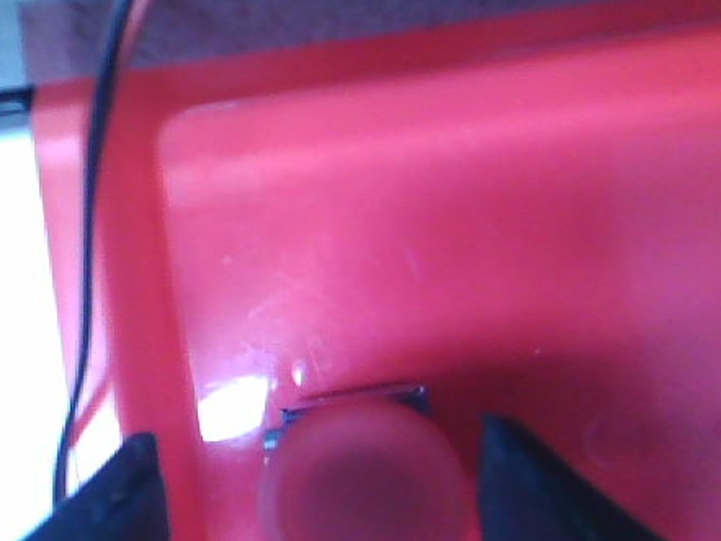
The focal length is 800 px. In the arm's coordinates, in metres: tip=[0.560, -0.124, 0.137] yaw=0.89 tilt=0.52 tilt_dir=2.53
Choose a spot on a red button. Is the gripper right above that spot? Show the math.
Red button: at (360, 492)
Where the gripper would land: (339, 473)
Error right in the image ≈ 0.004 m
Error up in the image ≈ -0.003 m
Image right, in the arm's axes = (cos(yaw), sin(yaw)) = (cos(0.89), sin(0.89)) = (0.629, 0.777)
Image up, in the arm's axes = (-sin(yaw), cos(yaw)) = (-0.777, 0.629)
Move = error right × image right + error up × image up = 0.004 × (0.629, 0.777) + (-0.003) × (-0.777, 0.629) = (0.005, 0.001) m
Target = tip + move = (0.560, -0.124) + (0.005, 0.001) = (0.565, -0.123) m
Distance to move = √(0.005² + 0.001²) = 0.005 m
Lined up (within 0.02 m)? 0.005 < 0.02, so yes
